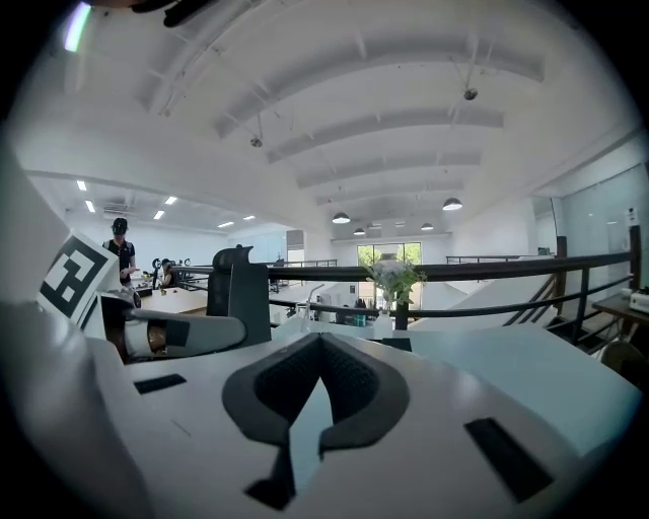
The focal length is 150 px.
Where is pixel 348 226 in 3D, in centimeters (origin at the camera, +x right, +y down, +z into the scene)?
(105.1, -136.0, 655.7)

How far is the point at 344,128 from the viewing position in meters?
2.671

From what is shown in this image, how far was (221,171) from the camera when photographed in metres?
2.840

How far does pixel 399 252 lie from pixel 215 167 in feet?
22.566

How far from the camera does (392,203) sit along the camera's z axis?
5278mm

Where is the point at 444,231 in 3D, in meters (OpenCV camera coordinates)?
(5.103, -1.104, 5.463)

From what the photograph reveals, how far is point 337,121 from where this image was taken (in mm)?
2453

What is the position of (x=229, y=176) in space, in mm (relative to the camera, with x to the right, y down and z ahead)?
(-2245, -1920, 3046)

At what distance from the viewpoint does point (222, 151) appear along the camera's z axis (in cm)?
258.9

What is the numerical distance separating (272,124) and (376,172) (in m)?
2.919

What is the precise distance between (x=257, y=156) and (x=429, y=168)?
4.570m

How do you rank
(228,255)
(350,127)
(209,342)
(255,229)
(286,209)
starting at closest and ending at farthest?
1. (209,342)
2. (228,255)
3. (350,127)
4. (286,209)
5. (255,229)

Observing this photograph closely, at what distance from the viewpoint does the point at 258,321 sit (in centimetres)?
15.3

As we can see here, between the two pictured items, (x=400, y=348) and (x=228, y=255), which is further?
(x=228, y=255)

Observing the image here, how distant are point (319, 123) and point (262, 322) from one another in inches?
143.14

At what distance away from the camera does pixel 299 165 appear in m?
3.901

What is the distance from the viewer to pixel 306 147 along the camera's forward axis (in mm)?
3119

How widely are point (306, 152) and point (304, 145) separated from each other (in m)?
0.284

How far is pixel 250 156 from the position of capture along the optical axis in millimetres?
3072

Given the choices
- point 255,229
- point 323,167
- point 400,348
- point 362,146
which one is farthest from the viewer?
point 255,229

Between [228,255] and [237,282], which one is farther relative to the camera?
[228,255]

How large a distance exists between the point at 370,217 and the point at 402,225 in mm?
1373

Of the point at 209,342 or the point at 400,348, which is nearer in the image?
the point at 209,342
